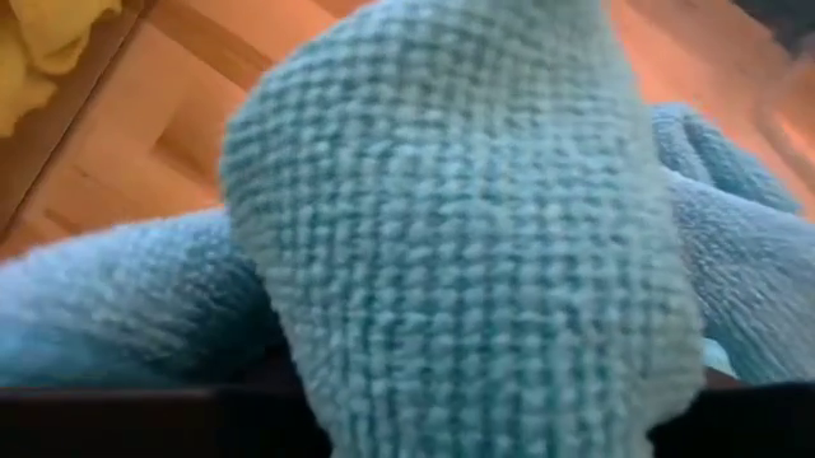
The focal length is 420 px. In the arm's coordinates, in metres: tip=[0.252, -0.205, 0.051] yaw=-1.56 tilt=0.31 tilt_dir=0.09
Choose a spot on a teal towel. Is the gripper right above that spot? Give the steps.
Teal towel: at (471, 229)
Where the gripper would land: (453, 301)
Gap right in the picture ≈ -0.002 m
Gap up in the picture ≈ 0.022 m
Picture right, in the arm's axes = (cos(yaw), sin(yaw)) = (cos(-1.56), sin(-1.56)) = (0.011, -1.000)
Picture up, in the arm's axes = (-sin(yaw), cos(yaw)) = (1.000, 0.011)
Move = gap right × picture right + gap up × picture up = -0.002 × (0.011, -1.000) + 0.022 × (1.000, 0.011) = (0.022, 0.002) m
Target = tip + move = (0.252, -0.205) + (0.022, 0.002) = (0.274, -0.203) m
Length of the move = √(0.022² + 0.002²) = 0.022 m
Lined up (within 0.02 m)? 0.022 ≥ 0.02, so no
